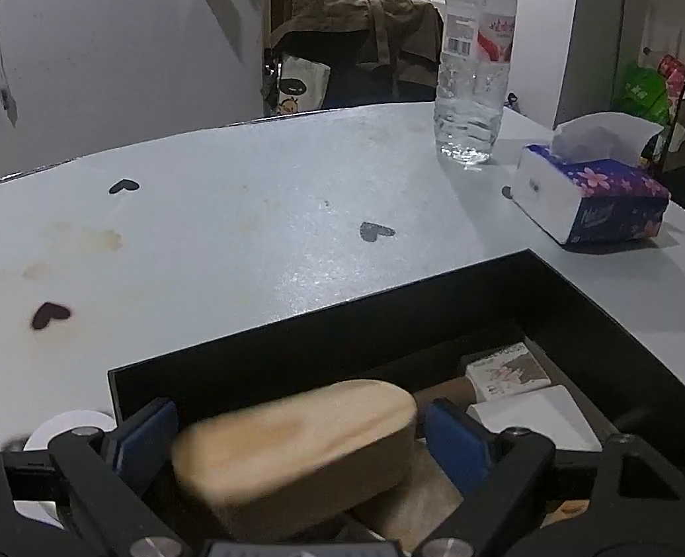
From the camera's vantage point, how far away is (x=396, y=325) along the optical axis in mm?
212

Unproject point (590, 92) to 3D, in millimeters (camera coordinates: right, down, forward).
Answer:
(919, -677, 1562)

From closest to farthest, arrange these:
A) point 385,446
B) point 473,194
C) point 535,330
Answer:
point 385,446 → point 535,330 → point 473,194

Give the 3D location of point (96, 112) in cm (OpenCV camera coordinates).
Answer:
(-51.2, -35.7, 91.3)

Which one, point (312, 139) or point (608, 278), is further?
point (312, 139)

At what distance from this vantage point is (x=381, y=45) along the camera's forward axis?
1.063 metres

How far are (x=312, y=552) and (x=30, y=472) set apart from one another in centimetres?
6.3

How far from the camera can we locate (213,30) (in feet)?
3.125

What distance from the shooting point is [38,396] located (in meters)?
0.218

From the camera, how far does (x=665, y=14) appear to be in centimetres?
143.8

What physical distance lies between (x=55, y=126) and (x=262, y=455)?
101.3cm

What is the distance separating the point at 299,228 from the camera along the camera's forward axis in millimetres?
360

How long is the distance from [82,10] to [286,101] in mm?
499

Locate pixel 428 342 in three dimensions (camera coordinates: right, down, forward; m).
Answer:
(0.041, 0.030, 0.231)

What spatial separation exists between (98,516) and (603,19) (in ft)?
6.251

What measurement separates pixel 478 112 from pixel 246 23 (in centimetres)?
74.9

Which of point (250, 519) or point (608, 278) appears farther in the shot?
point (608, 278)

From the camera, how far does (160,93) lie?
96.9 cm

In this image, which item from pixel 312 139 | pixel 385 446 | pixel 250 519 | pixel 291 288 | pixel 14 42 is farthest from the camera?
pixel 14 42

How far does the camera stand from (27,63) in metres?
0.774

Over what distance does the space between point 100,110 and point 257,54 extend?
374 mm

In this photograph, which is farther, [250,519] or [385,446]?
[385,446]

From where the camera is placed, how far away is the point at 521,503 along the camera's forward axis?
75 mm
